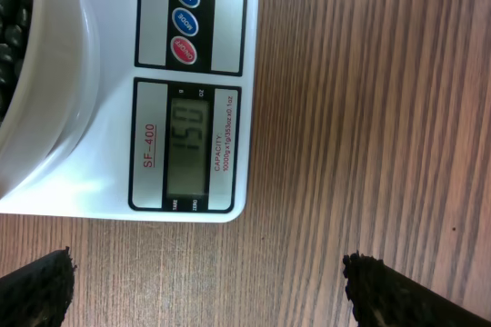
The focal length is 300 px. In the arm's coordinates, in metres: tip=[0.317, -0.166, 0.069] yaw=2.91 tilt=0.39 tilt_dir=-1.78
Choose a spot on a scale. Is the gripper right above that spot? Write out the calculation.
Scale: at (155, 167)
Going straight down, the gripper lands at: (217, 219)
Offset right in the picture: about -0.031 m
Offset up in the picture: about 0.029 m
Picture right, in the arm's axes = (cos(yaw), sin(yaw)) = (cos(2.91), sin(2.91)) = (-0.973, 0.230)
Picture up, in the arm's axes = (-sin(yaw), cos(yaw)) = (-0.230, -0.973)
Move = offset right * picture right + offset up * picture up = -0.031 * (-0.973, 0.230) + 0.029 * (-0.230, -0.973) = (0.023, -0.035) m
Goal = tip + move = (0.317, -0.166) + (0.023, -0.035) = (0.340, -0.201) m
Length of the move = sqrt(0.023^2 + (-0.035)^2) = 0.042 m
Lined up (within 0.02 m)? 0.042 >= 0.02, so no
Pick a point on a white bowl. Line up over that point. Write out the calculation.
White bowl: at (47, 117)
Going straight down, the gripper lands at: (217, 219)
Offset right in the picture: about -0.050 m
Offset up in the picture: about 0.048 m
Picture right, in the arm's axes = (cos(yaw), sin(yaw)) = (cos(2.91), sin(2.91)) = (-0.973, 0.230)
Picture up, in the arm's axes = (-sin(yaw), cos(yaw)) = (-0.230, -0.973)
Move = offset right * picture right + offset up * picture up = -0.050 * (-0.973, 0.230) + 0.048 * (-0.230, -0.973) = (0.038, -0.058) m
Goal = tip + move = (0.317, -0.166) + (0.038, -0.058) = (0.355, -0.224) m
Length of the move = sqrt(0.038^2 + (-0.058)^2) = 0.069 m
Lined up already (within 0.02 m)? 0.069 >= 0.02, so no
